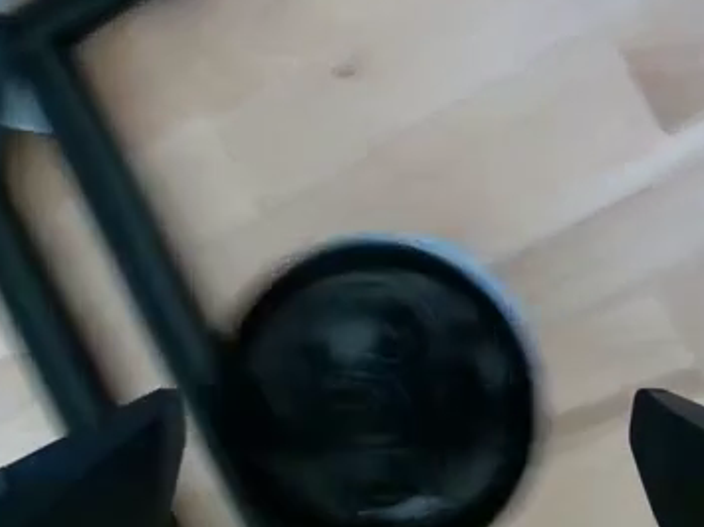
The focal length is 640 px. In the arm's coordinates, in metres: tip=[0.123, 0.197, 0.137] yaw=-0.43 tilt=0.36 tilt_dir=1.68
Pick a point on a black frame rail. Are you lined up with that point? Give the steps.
Black frame rail: pixel (20, 46)
Going straight down, the gripper lands at: (440, 335)
Error right in the image ≈ -0.166 m
Error up in the image ≈ 0.117 m
Image right, in the arm's axes = (cos(yaw), sin(yaw)) = (cos(-0.43), sin(-0.43)) = (0.909, -0.417)
Image up, in the arm's axes = (-sin(yaw), cos(yaw)) = (0.417, 0.909)
Move = error right × image right + error up × image up = -0.166 × (0.909, -0.417) + 0.117 × (0.417, 0.909) = (-0.102, 0.176) m
Target = tip + move = (0.123, 0.197) + (-0.102, 0.176) = (0.021, 0.373) m
Length of the move = √((-0.102)² + 0.176²) = 0.203 m
Lined up (within 0.02 m)? 0.203 ≥ 0.02, so no
